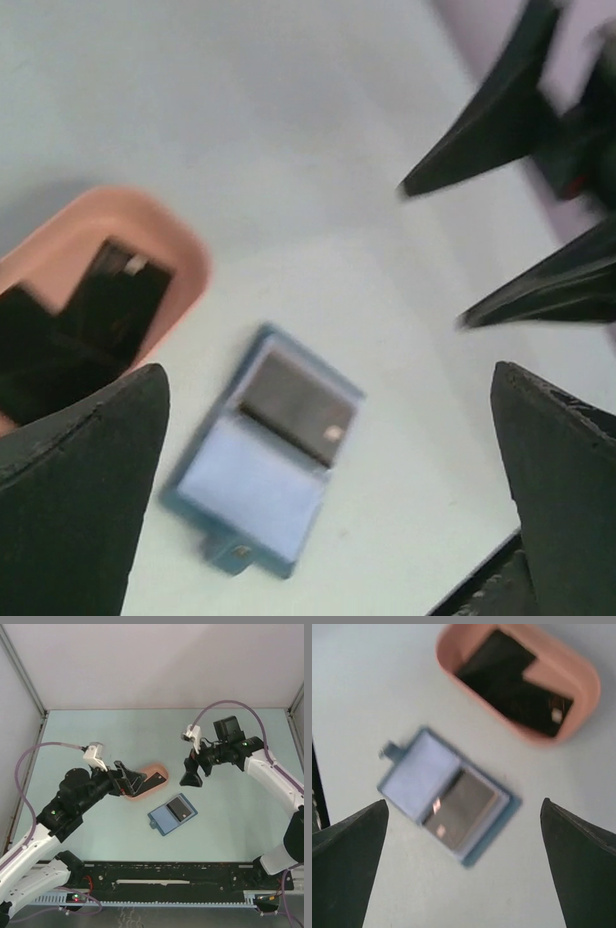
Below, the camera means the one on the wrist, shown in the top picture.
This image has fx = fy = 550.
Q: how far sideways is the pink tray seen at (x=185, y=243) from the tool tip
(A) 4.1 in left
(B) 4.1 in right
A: (A)
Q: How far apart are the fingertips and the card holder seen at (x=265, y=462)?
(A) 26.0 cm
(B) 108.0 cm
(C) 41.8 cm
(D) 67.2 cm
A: (A)
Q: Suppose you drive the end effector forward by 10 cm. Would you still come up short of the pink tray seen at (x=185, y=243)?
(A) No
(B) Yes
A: (B)
